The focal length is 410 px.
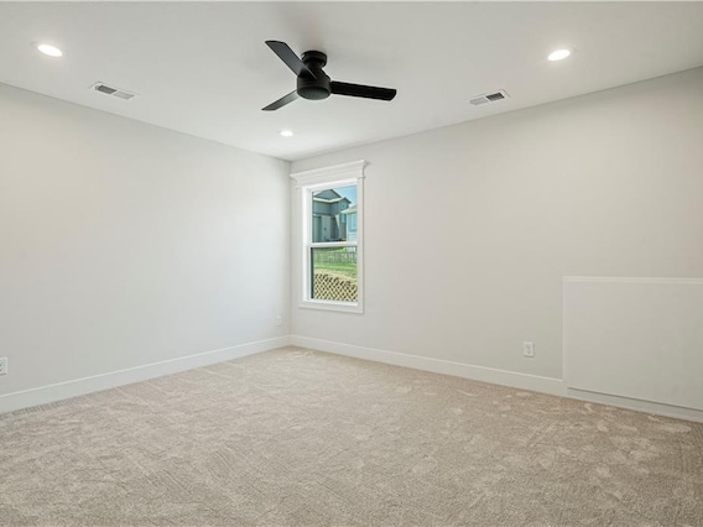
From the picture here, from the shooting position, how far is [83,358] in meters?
3.54

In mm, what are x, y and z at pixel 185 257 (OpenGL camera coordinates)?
(-1812, 61, -4366)

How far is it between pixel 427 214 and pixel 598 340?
1942 mm

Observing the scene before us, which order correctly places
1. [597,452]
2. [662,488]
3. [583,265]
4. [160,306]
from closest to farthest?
[662,488] → [597,452] → [583,265] → [160,306]

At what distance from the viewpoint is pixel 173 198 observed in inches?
167

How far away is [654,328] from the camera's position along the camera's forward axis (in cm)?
315

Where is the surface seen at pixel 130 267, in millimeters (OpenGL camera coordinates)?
(-2155, -42, -3897)

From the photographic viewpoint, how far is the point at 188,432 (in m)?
2.75

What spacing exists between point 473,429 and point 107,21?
344 cm

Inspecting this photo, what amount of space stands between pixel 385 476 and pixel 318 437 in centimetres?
63

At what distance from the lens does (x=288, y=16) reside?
91.0 inches

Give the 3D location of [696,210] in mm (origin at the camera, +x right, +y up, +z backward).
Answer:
(2496, 382, -3043)

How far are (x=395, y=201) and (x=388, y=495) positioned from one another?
321cm

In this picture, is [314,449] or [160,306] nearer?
[314,449]

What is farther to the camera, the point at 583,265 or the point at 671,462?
the point at 583,265

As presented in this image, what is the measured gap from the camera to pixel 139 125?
3946 millimetres

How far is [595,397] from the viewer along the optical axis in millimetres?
3421

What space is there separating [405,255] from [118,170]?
3.02 metres

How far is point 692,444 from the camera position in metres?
2.63

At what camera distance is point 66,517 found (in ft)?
5.96

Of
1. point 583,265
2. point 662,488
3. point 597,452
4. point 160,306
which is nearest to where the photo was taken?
point 662,488

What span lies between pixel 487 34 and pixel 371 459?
8.76 ft
